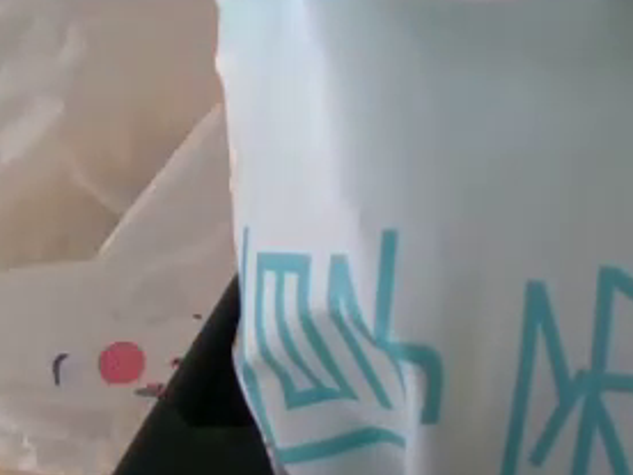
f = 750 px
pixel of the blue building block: Can't see any blue building block
the spot at (397, 336) camera range: 7.2 centimetres
camera depth of the pack at (517, 212): 6.9 centimetres
